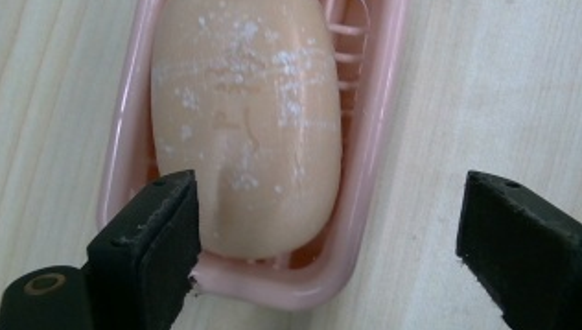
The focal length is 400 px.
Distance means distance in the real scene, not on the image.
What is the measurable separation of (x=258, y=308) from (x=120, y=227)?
99 millimetres

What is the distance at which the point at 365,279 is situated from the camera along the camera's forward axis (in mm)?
155

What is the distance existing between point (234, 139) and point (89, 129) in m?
0.083

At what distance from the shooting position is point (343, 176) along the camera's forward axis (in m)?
0.126

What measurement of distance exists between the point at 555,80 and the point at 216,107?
13.0cm

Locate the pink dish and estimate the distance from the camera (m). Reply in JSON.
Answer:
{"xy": [384, 126], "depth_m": 0.124}

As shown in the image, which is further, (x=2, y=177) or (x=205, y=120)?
(x=2, y=177)

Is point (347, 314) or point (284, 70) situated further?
point (347, 314)

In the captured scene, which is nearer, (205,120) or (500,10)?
(205,120)

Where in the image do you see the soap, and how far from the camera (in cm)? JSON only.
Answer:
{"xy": [245, 107], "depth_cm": 11.2}

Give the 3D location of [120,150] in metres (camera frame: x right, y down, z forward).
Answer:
(-0.056, -0.005, 0.132)

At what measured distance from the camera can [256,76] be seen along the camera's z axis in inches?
4.41

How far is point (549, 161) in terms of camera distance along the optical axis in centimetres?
15.2

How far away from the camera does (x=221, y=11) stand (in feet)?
0.374

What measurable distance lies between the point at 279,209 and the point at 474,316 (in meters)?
0.095

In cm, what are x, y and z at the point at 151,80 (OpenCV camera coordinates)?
(-4.3, -2.6, 12.4)

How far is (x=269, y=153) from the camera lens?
11.2 cm

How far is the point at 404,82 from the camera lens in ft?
0.509

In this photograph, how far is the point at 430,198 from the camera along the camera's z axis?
154 millimetres
